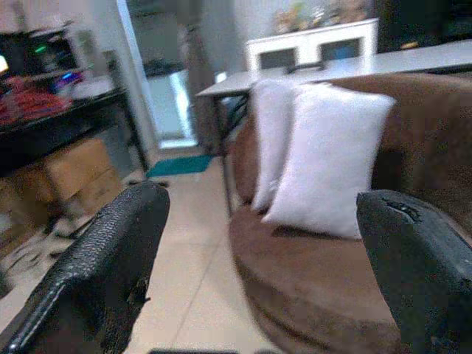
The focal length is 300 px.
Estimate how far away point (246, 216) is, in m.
1.015
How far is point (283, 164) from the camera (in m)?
0.924
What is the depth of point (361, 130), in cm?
79.8
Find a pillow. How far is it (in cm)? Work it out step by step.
Location: (338, 122)
Opposite edges: (312, 231), (345, 89)
Span in pixels = sqrt((345 - 312)**2 + (231 - 89)**2) = 146 px
Actual span ~ 40.8 cm
Depth = focal length * actual span / span in pixels = 300 * 40.8 / 146 = 83.8 cm
